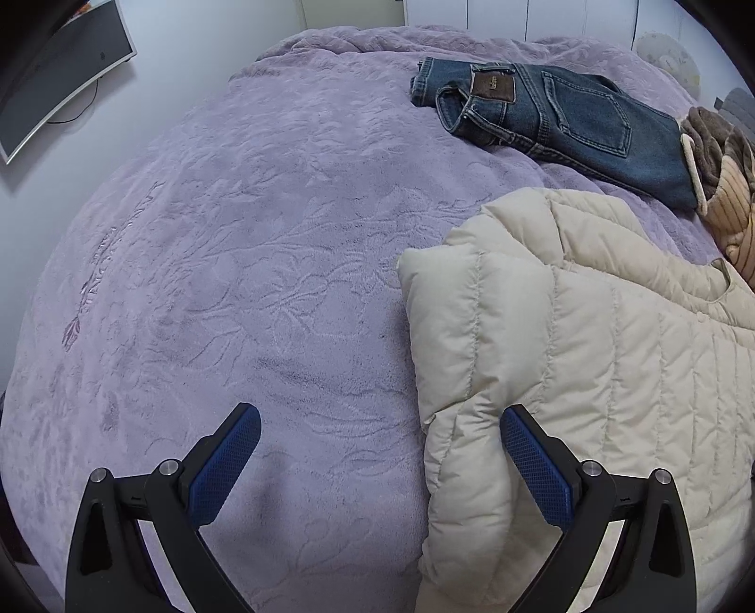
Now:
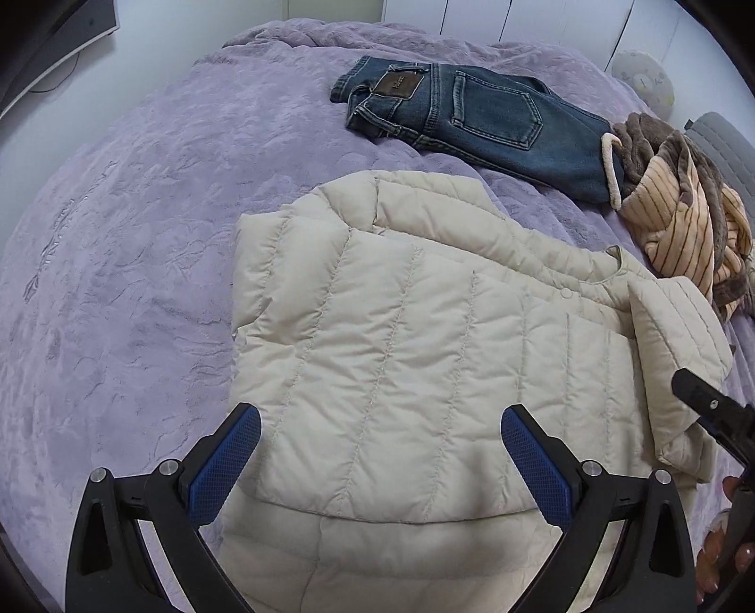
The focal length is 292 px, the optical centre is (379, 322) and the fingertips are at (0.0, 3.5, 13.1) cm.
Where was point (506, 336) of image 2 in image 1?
[685, 374]
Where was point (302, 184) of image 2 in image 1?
[439, 201]
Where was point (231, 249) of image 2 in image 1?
[371, 288]
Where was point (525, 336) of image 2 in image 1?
[694, 368]
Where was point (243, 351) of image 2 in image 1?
[455, 445]
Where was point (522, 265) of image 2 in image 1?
[674, 293]
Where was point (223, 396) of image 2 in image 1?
[394, 489]
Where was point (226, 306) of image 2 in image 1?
[382, 368]
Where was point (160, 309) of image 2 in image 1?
[274, 373]
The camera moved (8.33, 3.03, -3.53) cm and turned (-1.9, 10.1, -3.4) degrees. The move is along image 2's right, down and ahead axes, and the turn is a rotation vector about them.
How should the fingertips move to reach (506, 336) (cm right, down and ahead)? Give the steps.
Same point in image 1: (685, 374)
Lens distortion: too large to triangulate
Estimated depth ≈ 15.6 cm
Right of the camera ≈ 7.3 cm
Down from the camera ≈ 0.8 cm
Offset = (right, down, depth) - fingertips = (7.3, 0.8, 15.6) - (0.0, 3.5, 13.1) = (7.3, -2.7, 2.5) cm
Between the fingers? no
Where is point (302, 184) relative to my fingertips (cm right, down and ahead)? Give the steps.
Same point in image 1: (439, 201)
Lens distortion: too large to triangulate
Estimated depth ≈ 24.2 cm
Right of the camera ≈ -7.2 cm
Down from the camera ≈ -12.8 cm
Offset = (right, down, depth) - fingertips = (-7.2, -12.8, 24.2) - (0.0, 3.5, 13.1) = (-7.2, -16.3, 11.1) cm
Between the fingers? no
